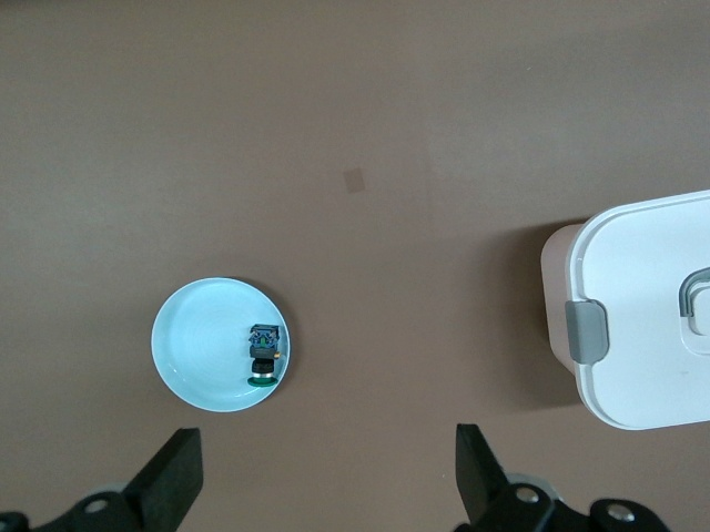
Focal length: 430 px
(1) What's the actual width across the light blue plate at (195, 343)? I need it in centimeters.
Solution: 18.4 cm.
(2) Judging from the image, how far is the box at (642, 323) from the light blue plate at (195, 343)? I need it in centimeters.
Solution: 53.2 cm.
